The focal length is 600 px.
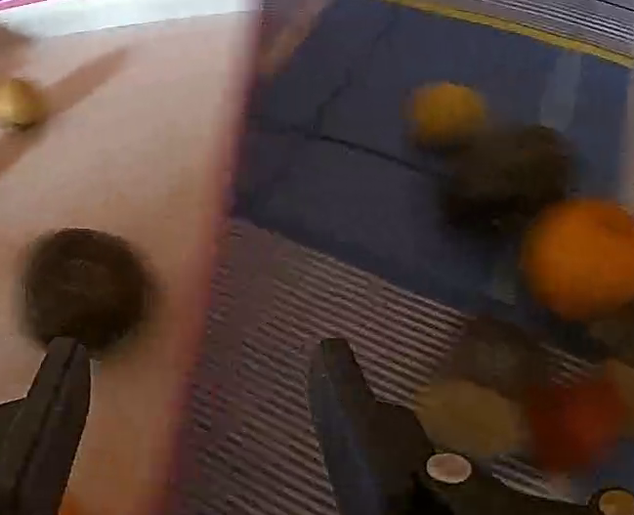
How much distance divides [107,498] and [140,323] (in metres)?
0.058

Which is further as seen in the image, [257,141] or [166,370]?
[257,141]

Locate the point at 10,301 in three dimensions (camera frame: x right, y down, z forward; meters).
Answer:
(-0.109, 0.018, 0.197)

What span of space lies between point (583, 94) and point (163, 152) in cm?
18.6

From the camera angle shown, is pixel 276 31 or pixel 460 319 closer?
pixel 460 319

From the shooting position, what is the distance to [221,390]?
17.6cm

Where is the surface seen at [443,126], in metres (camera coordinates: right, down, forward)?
(0.048, -0.048, 0.219)

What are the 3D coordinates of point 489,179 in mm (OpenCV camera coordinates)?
(55, -23, 183)

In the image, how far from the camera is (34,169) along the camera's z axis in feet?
0.783

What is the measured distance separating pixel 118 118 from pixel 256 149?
0.068m

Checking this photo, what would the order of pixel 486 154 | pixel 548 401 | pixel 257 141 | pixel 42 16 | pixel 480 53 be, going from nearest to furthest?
pixel 548 401 < pixel 486 154 < pixel 257 141 < pixel 480 53 < pixel 42 16

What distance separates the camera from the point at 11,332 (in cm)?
18.8

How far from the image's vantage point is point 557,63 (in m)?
0.256

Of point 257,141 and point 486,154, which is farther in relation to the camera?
point 257,141

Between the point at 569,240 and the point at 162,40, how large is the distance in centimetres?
22.1

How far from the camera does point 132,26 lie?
0.299m

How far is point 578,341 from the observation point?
0.177 metres

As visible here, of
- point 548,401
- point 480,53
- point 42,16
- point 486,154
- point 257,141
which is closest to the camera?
point 548,401

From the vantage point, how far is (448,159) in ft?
0.742

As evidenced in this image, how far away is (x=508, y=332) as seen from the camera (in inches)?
5.82

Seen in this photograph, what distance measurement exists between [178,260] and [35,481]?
0.132 meters

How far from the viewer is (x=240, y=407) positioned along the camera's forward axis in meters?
0.172

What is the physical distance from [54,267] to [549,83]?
21.7 cm
